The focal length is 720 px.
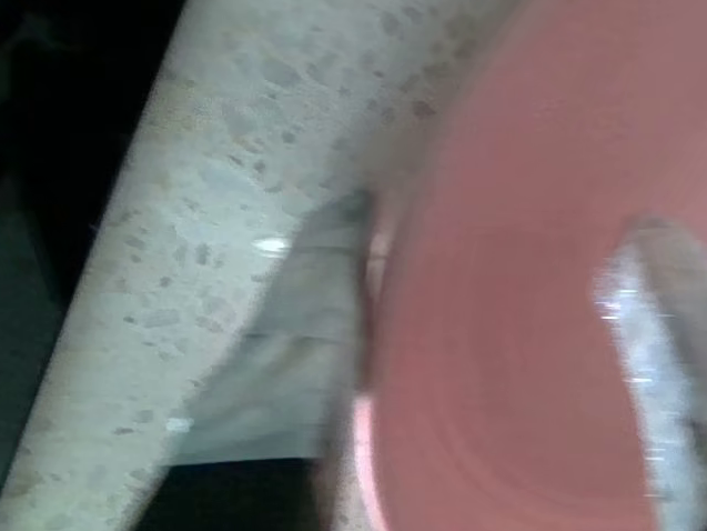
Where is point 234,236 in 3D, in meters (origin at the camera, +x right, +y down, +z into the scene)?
(-0.020, -0.005, 0.128)

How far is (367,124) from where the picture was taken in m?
0.127

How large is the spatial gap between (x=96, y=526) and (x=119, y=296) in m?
0.046

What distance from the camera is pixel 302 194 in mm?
130

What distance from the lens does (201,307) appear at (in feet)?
0.425

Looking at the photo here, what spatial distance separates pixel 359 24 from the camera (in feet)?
0.391

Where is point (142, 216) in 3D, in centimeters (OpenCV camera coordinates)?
(-3.4, -0.8, 12.1)

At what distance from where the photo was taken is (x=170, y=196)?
0.400 feet

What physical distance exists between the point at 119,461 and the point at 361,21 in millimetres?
88

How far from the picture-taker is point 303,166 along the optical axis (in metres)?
0.128

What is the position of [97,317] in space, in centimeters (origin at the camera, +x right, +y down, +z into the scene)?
(-4.2, 0.8, 12.4)

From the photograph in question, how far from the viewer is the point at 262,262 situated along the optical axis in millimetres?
131

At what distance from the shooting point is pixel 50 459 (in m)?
0.131

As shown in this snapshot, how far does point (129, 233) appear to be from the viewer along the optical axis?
121 millimetres
